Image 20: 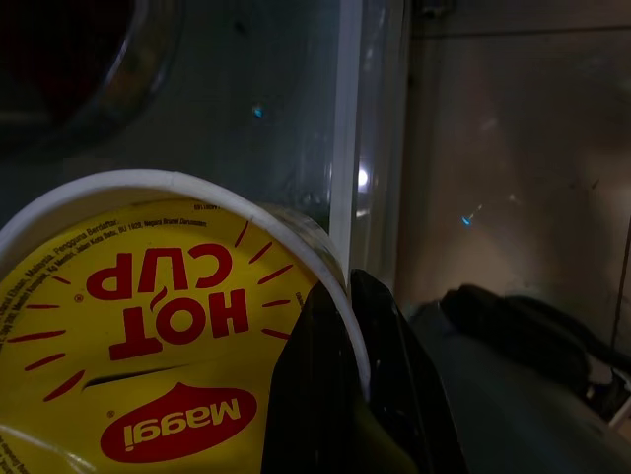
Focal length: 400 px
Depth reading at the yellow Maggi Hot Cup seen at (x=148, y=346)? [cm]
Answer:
Measured from the camera, the yellow Maggi Hot Cup seen at (x=148, y=346) is 10.3 cm away.
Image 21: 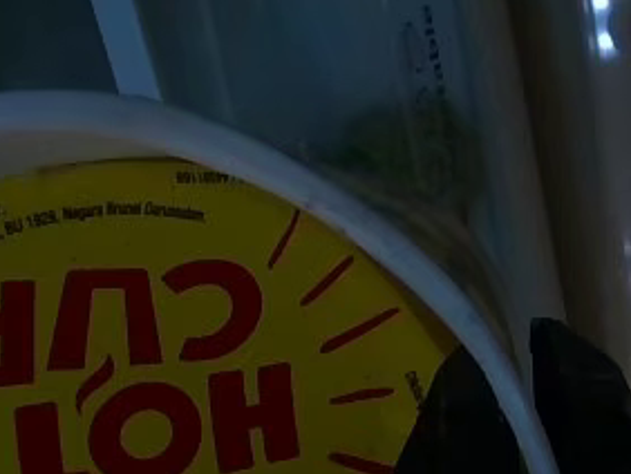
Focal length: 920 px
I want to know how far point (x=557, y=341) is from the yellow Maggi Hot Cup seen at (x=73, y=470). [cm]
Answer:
The distance separating point (x=557, y=341) and the yellow Maggi Hot Cup seen at (x=73, y=470) is roughly 5.4 cm.
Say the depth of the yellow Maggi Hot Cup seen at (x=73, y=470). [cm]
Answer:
Seen from the camera, the yellow Maggi Hot Cup seen at (x=73, y=470) lies at a depth of 10.3 cm.
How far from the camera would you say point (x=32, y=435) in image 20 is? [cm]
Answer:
The distance from the camera to point (x=32, y=435) in image 20 comes out to 9.8 cm.
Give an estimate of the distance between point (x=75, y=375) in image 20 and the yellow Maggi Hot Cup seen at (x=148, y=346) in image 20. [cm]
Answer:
The distance separating point (x=75, y=375) in image 20 and the yellow Maggi Hot Cup seen at (x=148, y=346) in image 20 is roughly 1.8 cm.
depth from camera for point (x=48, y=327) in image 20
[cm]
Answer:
Point (x=48, y=327) in image 20 has a depth from the camera of 9.6 cm.
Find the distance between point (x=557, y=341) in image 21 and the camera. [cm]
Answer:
In camera coordinates, point (x=557, y=341) in image 21 has a depth of 9.0 cm.
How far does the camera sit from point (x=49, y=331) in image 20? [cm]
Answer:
The distance from the camera to point (x=49, y=331) in image 20 is 9.6 cm.
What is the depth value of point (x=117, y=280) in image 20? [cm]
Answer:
Relative to the camera, point (x=117, y=280) in image 20 sits at a depth of 9.8 cm.
